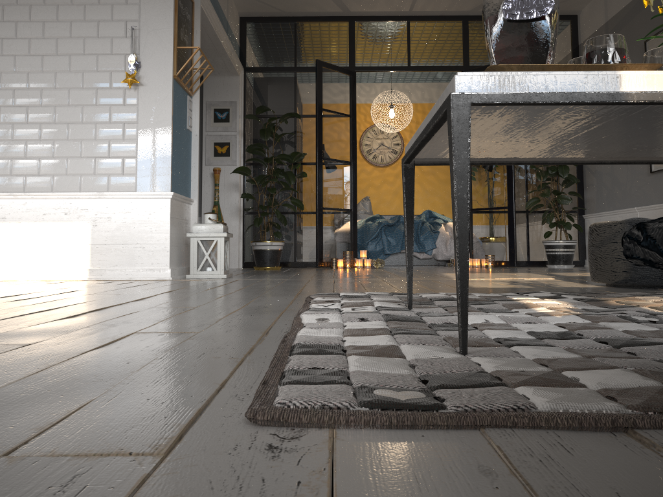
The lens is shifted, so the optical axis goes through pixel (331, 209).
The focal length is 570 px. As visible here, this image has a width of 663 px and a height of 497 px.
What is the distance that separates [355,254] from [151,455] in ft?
20.1

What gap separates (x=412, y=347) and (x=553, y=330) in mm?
424

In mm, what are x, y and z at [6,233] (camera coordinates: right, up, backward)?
(-2219, -168, -3907)

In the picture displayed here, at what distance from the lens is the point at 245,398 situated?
2.46ft

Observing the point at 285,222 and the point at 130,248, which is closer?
the point at 130,248

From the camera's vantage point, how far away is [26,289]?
2.95m

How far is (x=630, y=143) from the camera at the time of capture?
4.72 ft

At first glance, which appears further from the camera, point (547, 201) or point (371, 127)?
point (371, 127)

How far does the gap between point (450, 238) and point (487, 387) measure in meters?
6.52

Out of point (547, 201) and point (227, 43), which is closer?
point (227, 43)

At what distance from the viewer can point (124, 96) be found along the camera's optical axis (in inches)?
155

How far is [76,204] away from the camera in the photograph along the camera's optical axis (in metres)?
3.92

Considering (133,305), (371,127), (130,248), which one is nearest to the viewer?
(133,305)

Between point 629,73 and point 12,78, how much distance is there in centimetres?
407

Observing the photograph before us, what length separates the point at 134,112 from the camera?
12.9 ft

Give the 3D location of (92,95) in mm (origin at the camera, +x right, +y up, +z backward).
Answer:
(-1648, 785, -3946)

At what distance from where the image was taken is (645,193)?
212 inches

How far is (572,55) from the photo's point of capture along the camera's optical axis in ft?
22.4

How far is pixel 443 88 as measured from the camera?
951 centimetres

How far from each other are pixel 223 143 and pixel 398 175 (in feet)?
12.0

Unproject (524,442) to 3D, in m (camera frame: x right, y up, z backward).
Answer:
(0.19, -0.23, -0.57)

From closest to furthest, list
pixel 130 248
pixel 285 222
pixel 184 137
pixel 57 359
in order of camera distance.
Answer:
pixel 57 359 → pixel 130 248 → pixel 184 137 → pixel 285 222

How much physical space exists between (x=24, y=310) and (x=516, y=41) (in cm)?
171
